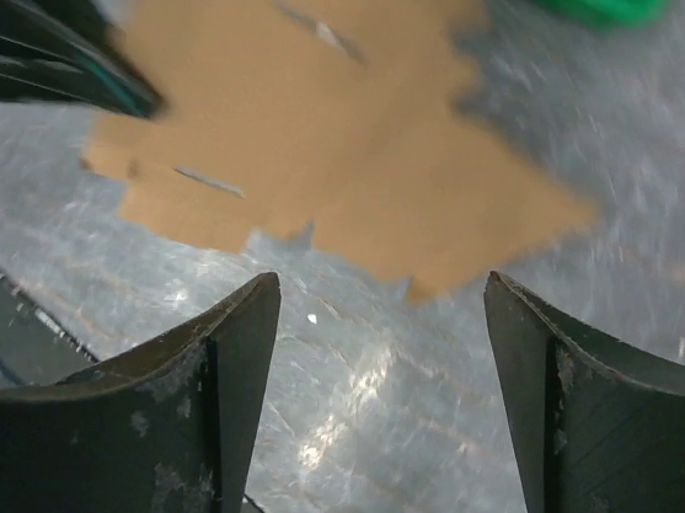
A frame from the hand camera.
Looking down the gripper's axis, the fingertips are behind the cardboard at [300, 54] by 97 millimetres.
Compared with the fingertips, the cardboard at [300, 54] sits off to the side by 32 millimetres to the left.
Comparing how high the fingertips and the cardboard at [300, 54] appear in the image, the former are lower.
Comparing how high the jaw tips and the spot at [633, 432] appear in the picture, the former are higher.
